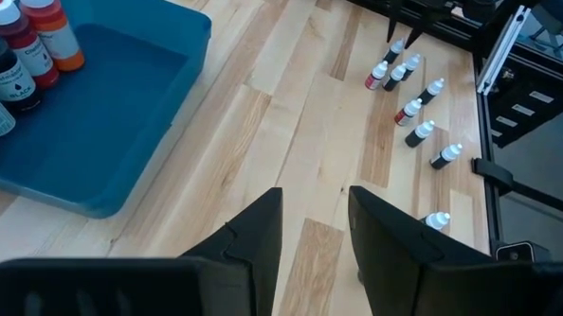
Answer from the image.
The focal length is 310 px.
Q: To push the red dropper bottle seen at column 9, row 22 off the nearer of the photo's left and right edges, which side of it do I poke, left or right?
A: right
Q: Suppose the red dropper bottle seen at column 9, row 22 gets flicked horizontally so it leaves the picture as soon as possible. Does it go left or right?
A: left
